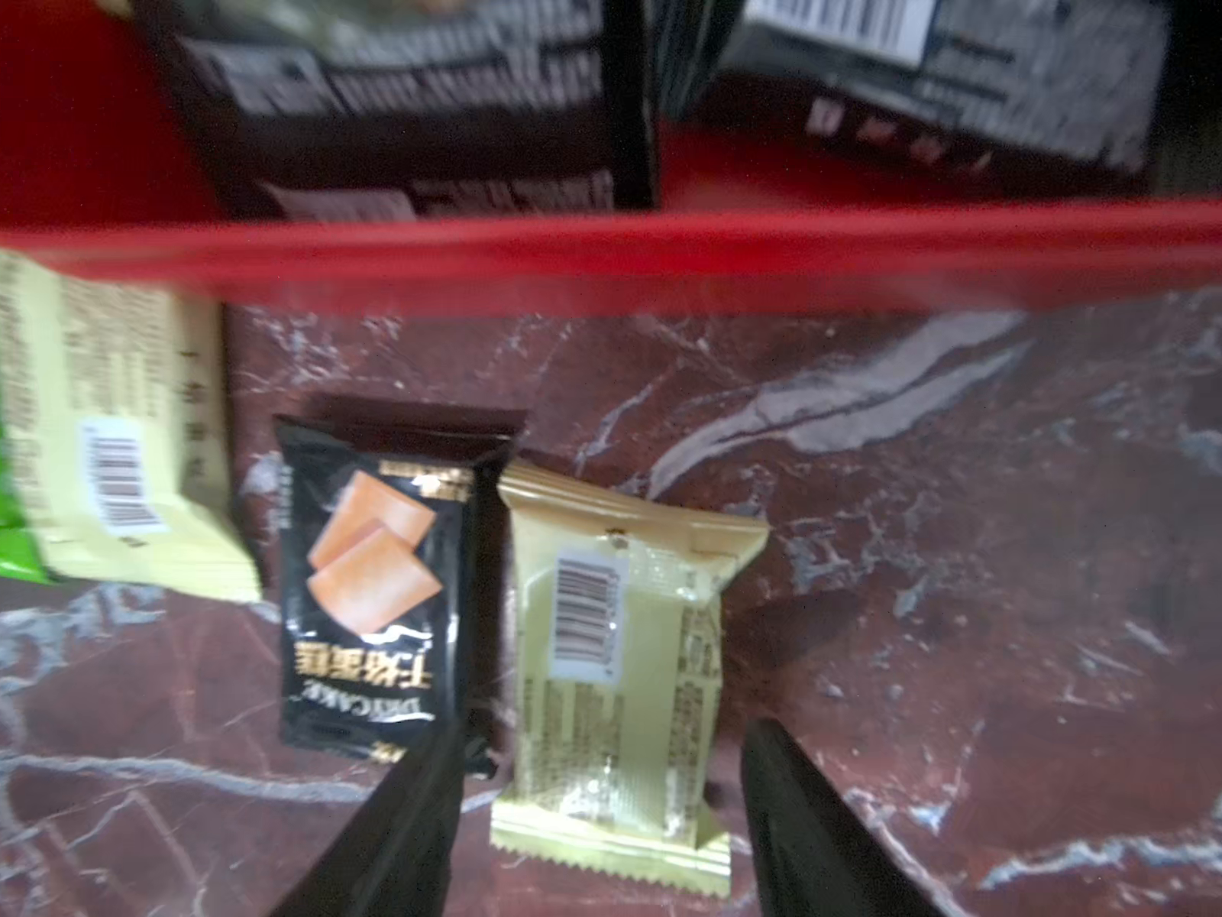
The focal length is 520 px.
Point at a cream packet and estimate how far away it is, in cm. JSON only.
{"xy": [624, 565], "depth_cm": 9.9}
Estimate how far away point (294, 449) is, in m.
0.110
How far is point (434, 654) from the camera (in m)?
0.110
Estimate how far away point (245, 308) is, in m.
0.121
